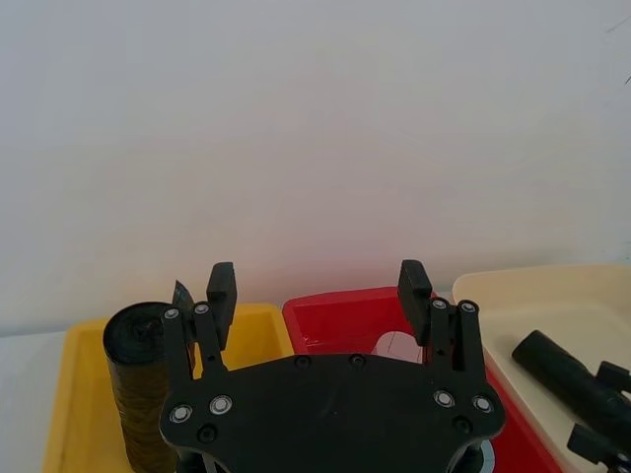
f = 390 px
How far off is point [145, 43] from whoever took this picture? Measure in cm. It's about 29.4 cm away.
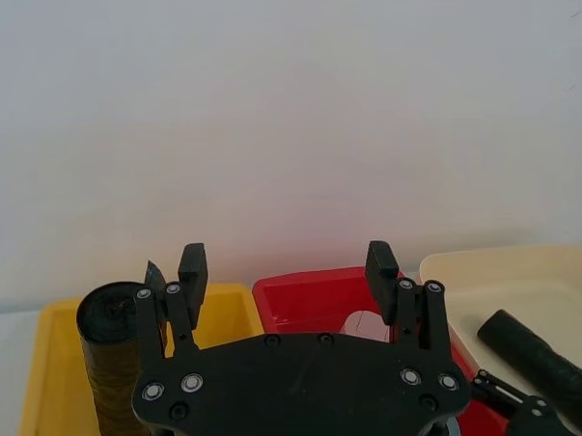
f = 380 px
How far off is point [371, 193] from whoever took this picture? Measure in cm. It's about 44.5 cm away.
